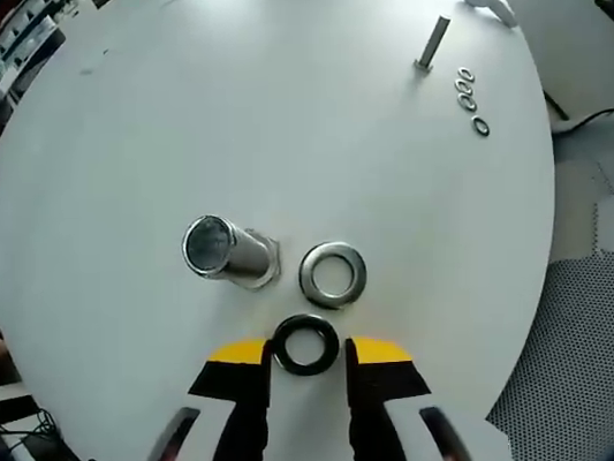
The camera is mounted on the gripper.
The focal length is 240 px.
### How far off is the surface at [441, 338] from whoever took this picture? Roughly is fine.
12 cm

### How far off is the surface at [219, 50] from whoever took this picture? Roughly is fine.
17 cm

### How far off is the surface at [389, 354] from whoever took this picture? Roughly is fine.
8 cm

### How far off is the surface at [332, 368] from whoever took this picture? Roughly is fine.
12 cm

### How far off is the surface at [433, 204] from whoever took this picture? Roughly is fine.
14 cm

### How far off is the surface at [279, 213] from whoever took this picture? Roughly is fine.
14 cm

